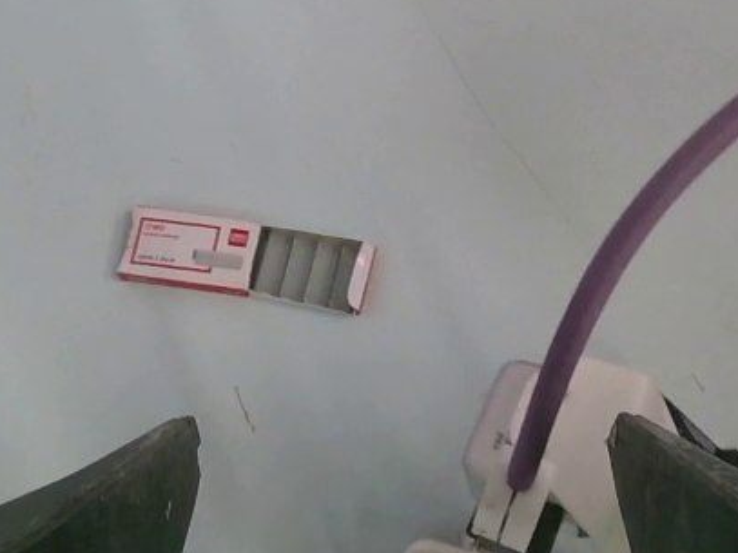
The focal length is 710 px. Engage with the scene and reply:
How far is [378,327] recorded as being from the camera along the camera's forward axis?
37.9cm

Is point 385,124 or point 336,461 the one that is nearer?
point 336,461

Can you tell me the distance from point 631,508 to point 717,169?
0.350m

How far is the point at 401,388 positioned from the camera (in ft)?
1.205

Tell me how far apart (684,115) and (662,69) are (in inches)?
1.32

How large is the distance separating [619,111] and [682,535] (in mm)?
370

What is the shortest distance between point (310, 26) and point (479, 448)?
0.328m

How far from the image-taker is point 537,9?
45.8 cm

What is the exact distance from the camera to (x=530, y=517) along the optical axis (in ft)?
0.614

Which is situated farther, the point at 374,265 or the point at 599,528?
the point at 374,265

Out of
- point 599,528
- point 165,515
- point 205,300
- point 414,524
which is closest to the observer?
point 165,515

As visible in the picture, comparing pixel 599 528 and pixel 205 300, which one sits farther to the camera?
pixel 205 300

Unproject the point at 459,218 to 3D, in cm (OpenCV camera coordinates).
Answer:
(5.2, -3.2, 40.4)

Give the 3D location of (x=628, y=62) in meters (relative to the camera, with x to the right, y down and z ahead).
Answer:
(0.162, -0.133, 0.447)

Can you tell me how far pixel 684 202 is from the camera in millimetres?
414

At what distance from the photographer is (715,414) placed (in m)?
0.367

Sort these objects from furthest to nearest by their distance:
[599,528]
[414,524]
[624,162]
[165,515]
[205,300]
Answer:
[624,162] > [205,300] > [414,524] > [599,528] > [165,515]

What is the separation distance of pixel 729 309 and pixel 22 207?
39.5 centimetres

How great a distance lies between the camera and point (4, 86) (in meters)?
0.422

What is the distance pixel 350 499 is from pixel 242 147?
0.674ft

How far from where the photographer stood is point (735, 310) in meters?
0.390

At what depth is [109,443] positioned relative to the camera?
0.352 meters

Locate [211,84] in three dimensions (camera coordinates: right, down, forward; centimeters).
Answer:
(-9.1, -11.1, 42.8)
